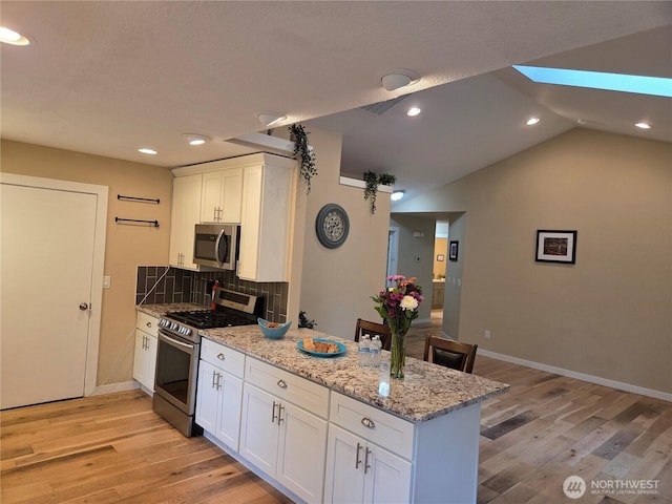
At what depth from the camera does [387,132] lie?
529 centimetres

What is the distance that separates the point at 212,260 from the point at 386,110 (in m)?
2.60

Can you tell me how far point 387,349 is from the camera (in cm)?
326

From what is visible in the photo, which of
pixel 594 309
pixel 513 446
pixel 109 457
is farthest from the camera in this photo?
pixel 594 309

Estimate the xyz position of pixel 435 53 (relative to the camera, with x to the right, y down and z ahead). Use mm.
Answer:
(364, -730, 1554)

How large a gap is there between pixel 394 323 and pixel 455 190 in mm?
5673

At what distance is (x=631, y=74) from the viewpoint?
3236 mm

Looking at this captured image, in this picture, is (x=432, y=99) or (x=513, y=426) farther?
(x=432, y=99)

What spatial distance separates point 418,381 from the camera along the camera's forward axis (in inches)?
88.6

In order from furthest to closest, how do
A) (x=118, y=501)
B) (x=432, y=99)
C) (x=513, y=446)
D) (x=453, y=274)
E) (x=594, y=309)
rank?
(x=453, y=274), (x=594, y=309), (x=432, y=99), (x=513, y=446), (x=118, y=501)

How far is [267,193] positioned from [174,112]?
1.07 m

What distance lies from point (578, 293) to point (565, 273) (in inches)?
12.4

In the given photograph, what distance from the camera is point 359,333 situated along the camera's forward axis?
130 inches

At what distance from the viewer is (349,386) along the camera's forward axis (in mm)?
2109

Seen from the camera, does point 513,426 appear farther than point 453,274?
No

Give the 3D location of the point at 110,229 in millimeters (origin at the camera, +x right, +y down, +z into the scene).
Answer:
(-2171, -218, 4082)

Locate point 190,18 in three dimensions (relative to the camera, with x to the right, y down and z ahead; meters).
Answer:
(-0.49, -0.78, 1.42)

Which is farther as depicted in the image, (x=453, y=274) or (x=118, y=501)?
(x=453, y=274)

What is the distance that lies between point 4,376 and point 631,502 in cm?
487

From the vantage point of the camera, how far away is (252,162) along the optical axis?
3473 mm

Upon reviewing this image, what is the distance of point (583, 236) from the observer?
5754mm

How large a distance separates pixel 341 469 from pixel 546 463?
200cm

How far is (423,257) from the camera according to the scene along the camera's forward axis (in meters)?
9.39
